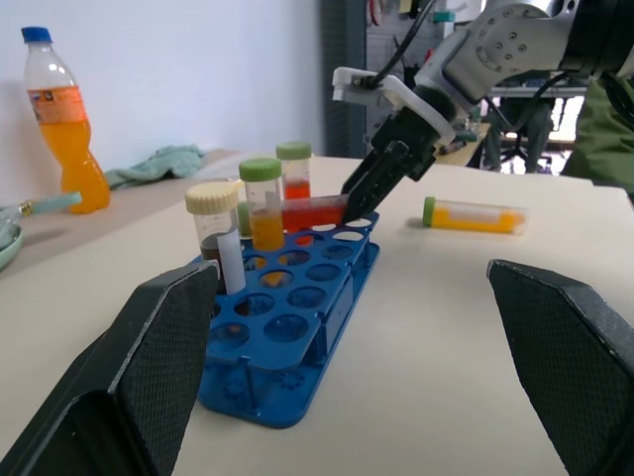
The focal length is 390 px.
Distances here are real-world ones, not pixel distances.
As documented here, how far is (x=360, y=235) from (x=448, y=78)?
15.5cm

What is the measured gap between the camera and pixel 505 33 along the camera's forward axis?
0.973 ft

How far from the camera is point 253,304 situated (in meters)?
0.275

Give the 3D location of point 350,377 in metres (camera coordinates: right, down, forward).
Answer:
(0.022, 0.092, 0.258)

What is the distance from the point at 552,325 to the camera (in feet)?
0.246

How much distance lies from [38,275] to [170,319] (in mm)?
430

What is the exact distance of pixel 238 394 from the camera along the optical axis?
243 mm

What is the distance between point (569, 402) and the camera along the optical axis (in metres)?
0.070

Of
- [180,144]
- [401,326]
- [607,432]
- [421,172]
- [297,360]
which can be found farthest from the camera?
[180,144]

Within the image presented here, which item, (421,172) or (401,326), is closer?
(401,326)

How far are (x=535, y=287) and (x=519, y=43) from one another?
0.950 ft

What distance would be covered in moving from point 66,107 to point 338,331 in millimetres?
490

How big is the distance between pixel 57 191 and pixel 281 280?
50.2cm

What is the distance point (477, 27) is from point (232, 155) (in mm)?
635

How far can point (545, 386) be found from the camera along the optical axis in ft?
0.252

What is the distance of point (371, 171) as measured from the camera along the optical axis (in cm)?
35.2

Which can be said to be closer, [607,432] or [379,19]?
[607,432]

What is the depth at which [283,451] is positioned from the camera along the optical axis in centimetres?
20.9

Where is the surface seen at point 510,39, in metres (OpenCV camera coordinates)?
(0.150, -0.154, 0.298)

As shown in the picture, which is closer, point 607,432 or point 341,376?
point 607,432

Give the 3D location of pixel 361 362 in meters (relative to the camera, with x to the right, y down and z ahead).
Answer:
(0.031, 0.086, 0.270)

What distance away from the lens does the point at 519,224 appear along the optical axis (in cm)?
44.9

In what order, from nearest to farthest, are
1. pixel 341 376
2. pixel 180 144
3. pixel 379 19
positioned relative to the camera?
1. pixel 341 376
2. pixel 180 144
3. pixel 379 19
